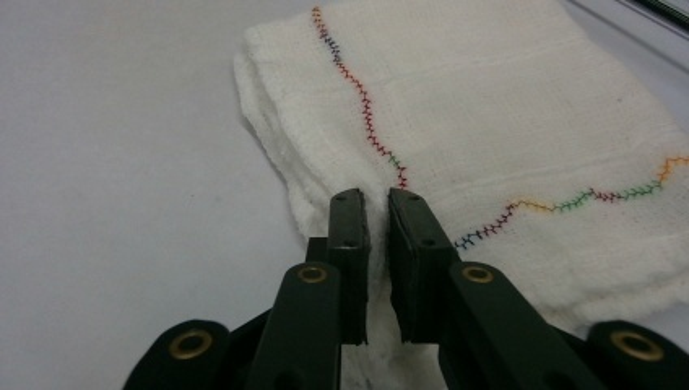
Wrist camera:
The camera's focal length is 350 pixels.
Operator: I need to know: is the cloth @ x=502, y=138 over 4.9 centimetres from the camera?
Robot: yep
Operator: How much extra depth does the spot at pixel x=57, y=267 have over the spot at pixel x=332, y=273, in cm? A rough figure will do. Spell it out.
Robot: four centimetres
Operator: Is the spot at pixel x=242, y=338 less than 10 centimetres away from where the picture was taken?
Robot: yep
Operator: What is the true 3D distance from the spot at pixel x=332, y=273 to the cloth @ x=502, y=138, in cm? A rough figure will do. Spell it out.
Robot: seven centimetres
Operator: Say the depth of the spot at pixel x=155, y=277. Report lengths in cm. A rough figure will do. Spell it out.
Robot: eleven centimetres
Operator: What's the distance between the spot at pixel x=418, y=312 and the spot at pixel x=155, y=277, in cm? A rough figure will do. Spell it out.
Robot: eight centimetres
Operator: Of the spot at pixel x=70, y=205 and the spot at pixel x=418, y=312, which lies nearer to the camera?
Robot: the spot at pixel x=418, y=312
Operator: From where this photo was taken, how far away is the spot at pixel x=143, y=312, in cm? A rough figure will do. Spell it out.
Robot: eleven centimetres
